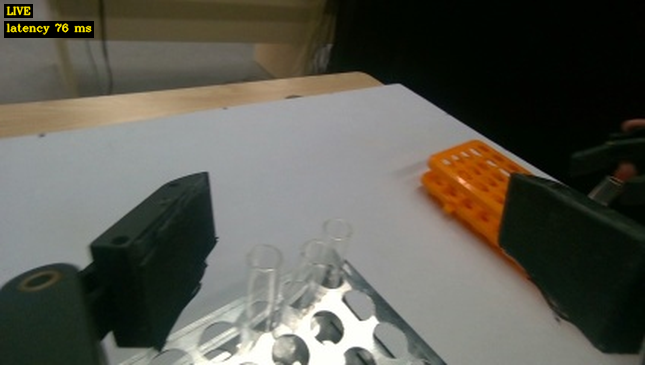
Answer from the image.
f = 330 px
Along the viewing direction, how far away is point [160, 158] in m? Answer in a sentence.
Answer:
From where the picture was taken, point [160, 158] is about 0.344 m away.
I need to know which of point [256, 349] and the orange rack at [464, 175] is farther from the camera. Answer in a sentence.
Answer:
Of the pair point [256, 349] and the orange rack at [464, 175], the one farther out is the orange rack at [464, 175].
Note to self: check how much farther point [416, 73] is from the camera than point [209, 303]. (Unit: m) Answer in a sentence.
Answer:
The front-to-back separation from point [209, 303] back to point [416, 73] is 1.134 m.
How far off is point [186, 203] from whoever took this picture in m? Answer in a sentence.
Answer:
In camera coordinates, point [186, 203] has a depth of 0.079 m.
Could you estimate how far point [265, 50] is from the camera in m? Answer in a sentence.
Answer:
The scene depth at point [265, 50] is 2.214 m.
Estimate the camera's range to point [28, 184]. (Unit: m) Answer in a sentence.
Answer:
Along the camera's viewing axis, point [28, 184] is 0.279 m out.
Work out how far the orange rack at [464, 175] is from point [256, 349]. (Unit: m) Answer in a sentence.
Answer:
Taking depth into account, the orange rack at [464, 175] and point [256, 349] are 0.310 m apart.
